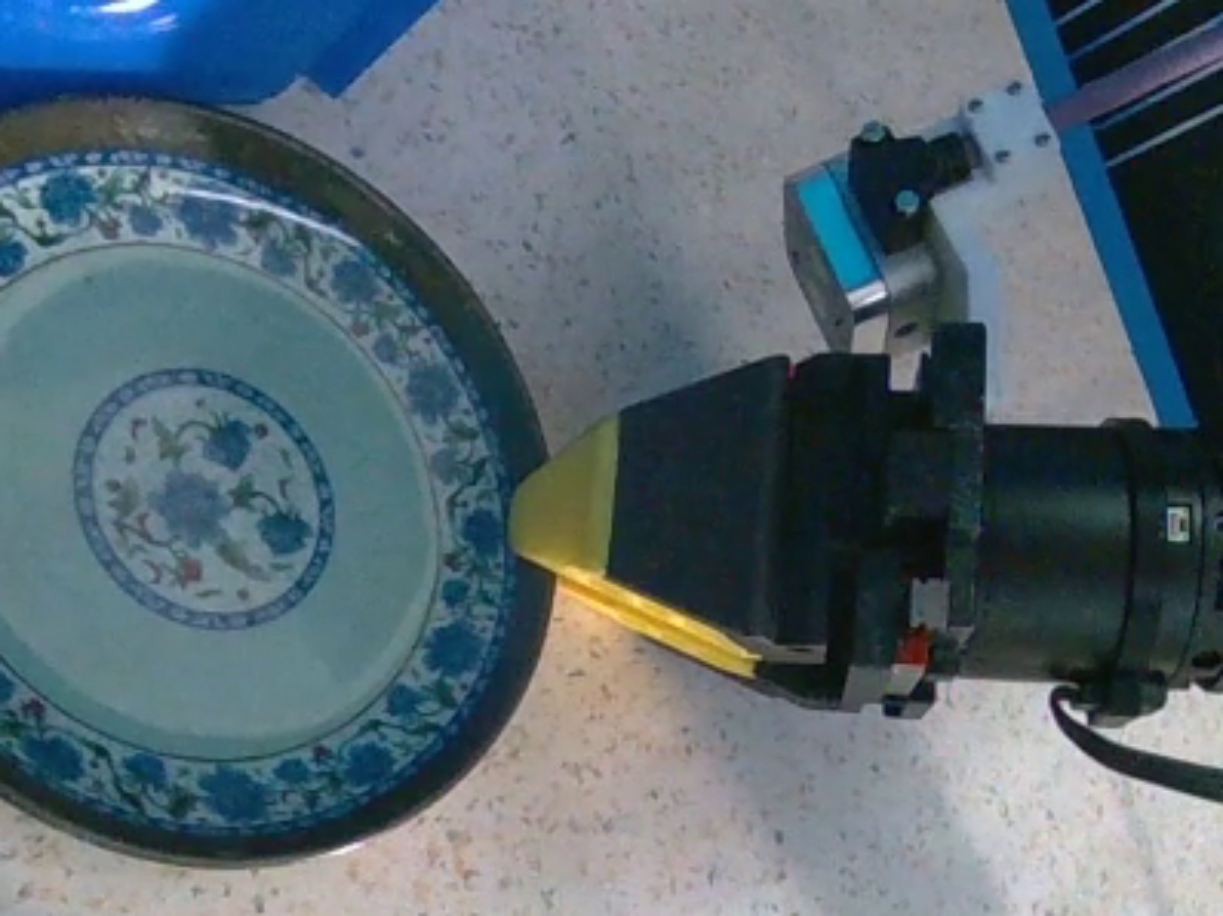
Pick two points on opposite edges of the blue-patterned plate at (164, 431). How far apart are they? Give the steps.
Real size ≈ 14.8 cm
Opposite edges: (170, 106), (170, 859)
Size in pixels = 859 - 106 = 753 px
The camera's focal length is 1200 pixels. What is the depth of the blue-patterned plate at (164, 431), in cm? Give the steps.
Depth = focal length · real size / size in pixels = 1200 · 14.8 / 753 = 23.6 cm
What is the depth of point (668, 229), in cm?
35.4
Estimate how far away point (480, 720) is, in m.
0.26
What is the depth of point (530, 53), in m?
0.33
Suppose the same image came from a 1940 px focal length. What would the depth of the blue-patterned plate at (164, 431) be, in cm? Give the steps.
Depth = focal length · real size / size in pixels = 1940 · 14.8 / 753 = 38.1 cm
